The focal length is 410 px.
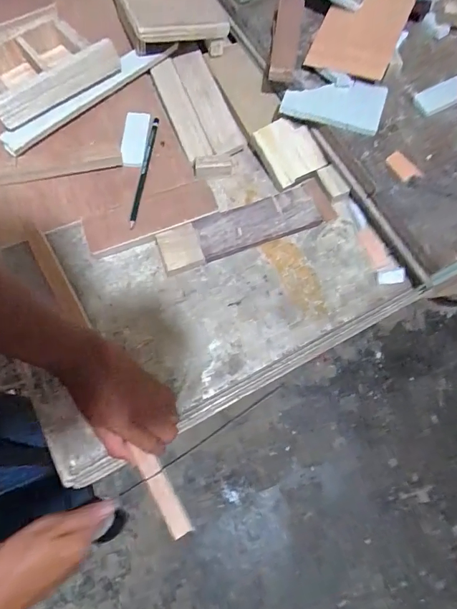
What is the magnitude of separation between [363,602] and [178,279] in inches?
41.76

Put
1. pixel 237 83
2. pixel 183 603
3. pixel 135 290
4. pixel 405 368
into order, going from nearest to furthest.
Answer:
pixel 135 290
pixel 237 83
pixel 183 603
pixel 405 368

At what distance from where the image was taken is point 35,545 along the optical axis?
1.142ft

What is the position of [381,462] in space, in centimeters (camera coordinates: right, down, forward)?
(42.6, 44.0, 113.0)

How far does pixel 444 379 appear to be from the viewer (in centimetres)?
120.4

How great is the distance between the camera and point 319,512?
1112 mm

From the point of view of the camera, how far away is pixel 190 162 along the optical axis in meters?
0.505

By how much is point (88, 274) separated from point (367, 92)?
15.37 inches

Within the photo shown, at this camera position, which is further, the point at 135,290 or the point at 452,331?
the point at 452,331

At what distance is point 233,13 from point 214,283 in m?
0.372

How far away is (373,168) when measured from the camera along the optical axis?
0.460 metres

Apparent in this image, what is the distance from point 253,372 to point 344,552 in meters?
0.912

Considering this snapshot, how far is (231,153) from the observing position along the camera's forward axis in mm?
513

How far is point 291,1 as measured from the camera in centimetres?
48.6

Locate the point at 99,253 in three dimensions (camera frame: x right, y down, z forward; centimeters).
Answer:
(-15.1, -6.0, 47.7)

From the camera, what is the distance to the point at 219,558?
108.1cm

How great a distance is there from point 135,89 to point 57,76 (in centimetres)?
10.0

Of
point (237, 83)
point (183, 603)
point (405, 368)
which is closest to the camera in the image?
point (237, 83)

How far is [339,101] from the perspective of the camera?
47.8 centimetres

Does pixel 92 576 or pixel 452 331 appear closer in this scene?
pixel 92 576

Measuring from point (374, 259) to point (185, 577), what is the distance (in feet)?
3.325

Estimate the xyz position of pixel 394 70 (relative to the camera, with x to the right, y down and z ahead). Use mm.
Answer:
(194, -274, 475)

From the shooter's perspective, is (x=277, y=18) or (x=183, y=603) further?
(x=183, y=603)
